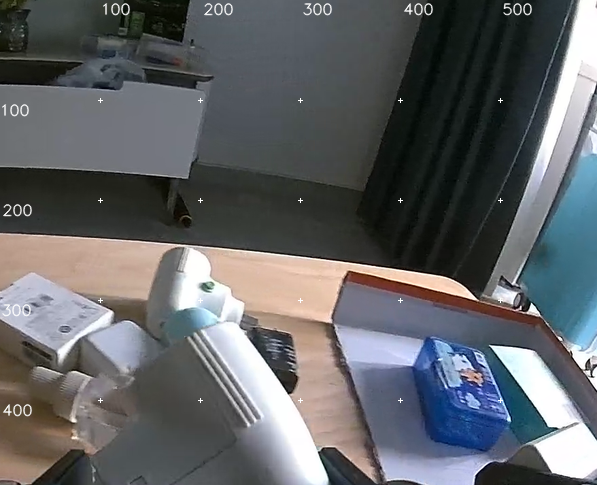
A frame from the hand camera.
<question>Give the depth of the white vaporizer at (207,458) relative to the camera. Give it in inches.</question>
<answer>It's roughly 4 in from the lens.</answer>
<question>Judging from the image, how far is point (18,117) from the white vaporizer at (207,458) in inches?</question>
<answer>Roughly 42 in in a straight line.</answer>
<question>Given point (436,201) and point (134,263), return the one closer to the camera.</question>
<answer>Point (134,263) is closer.</answer>
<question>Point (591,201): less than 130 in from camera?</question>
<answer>Yes</answer>
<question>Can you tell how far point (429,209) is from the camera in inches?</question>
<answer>Approximately 56 in.</answer>
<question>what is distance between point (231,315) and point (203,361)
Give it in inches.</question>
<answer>Looks like 9 in.</answer>
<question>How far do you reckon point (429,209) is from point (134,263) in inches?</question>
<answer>44 in</answer>
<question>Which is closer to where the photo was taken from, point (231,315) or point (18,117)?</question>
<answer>Point (231,315).</answer>
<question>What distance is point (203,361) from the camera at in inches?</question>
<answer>Estimated at 4 in.</answer>
